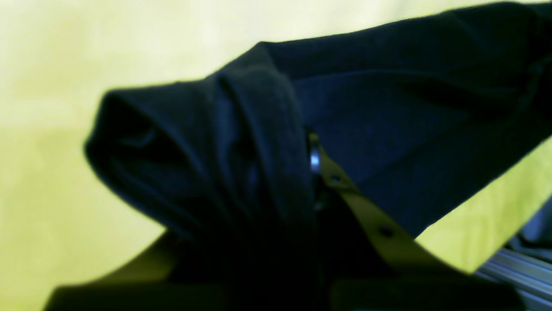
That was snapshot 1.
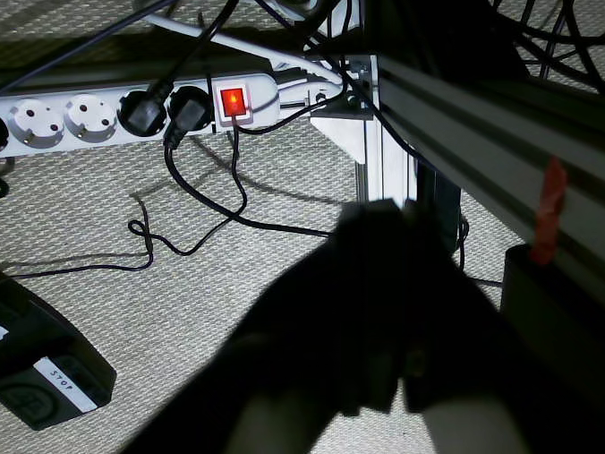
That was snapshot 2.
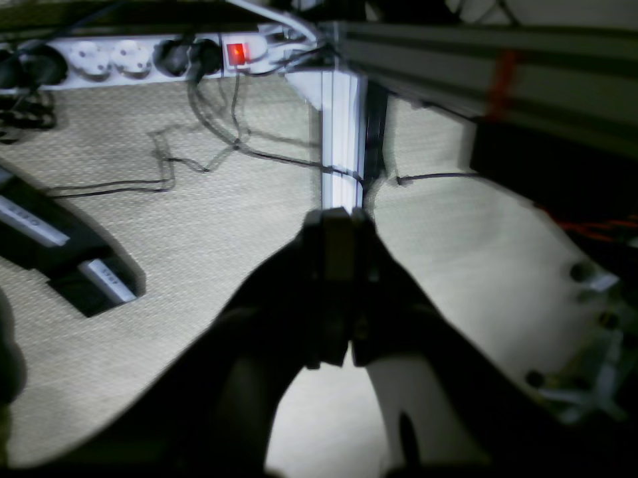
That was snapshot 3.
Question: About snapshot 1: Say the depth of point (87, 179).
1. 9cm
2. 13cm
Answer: 2.

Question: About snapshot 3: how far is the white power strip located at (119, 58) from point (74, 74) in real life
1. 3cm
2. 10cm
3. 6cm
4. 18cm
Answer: 3.

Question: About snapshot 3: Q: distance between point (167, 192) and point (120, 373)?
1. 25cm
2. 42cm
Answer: 2.

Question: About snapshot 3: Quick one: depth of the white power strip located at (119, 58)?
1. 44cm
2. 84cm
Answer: 1.

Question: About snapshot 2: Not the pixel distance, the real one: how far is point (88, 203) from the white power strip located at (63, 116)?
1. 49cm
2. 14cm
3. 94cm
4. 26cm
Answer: 2.

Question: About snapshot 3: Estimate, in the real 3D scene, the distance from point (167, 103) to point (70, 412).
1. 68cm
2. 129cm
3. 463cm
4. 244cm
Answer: 1.

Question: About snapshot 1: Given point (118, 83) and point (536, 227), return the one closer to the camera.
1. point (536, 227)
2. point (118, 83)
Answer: 2.

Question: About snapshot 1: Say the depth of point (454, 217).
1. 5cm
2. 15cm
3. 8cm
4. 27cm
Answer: 4.

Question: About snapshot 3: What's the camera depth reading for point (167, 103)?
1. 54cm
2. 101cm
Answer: 1.

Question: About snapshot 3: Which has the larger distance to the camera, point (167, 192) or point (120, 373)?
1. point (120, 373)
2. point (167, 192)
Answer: 1.

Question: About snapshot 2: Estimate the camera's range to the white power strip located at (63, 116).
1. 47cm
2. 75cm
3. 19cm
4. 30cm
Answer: 1.

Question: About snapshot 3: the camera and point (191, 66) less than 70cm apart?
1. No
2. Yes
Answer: 2.

